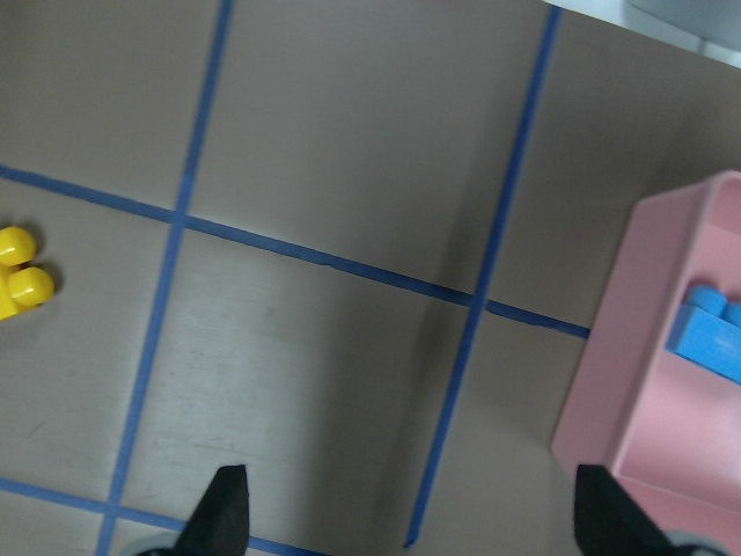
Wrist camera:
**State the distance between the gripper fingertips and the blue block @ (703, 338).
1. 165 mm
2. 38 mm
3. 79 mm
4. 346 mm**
4

